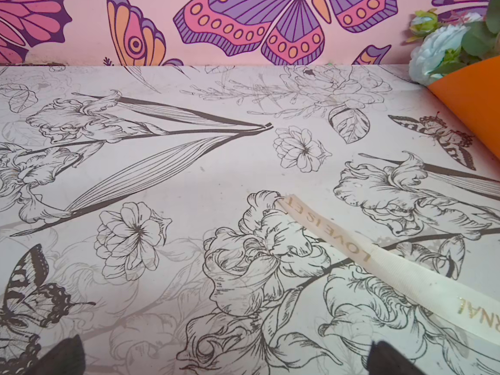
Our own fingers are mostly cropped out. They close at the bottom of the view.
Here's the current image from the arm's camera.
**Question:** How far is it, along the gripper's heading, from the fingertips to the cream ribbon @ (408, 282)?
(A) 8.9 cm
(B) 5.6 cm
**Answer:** A

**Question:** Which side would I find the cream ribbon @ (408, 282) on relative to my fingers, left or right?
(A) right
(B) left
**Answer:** A

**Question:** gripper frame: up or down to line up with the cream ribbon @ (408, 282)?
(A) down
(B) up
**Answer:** A

